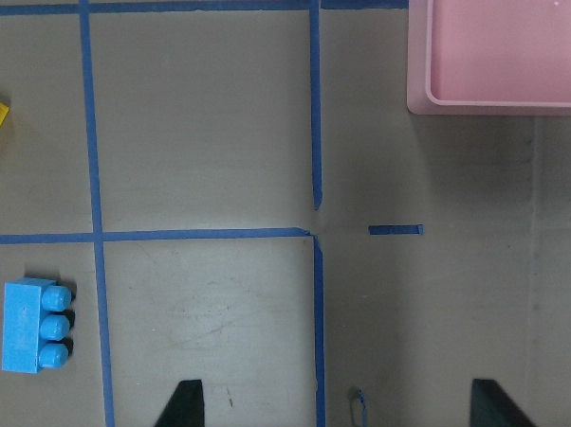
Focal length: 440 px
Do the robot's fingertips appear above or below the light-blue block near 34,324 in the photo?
The robot's fingertips appear below the light-blue block near 34,324 in the photo.
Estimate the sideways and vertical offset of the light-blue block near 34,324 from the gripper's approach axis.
Move 11.7 inches to the left and 3.0 inches down.
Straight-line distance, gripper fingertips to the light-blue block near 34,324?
It measures 16.6 inches.
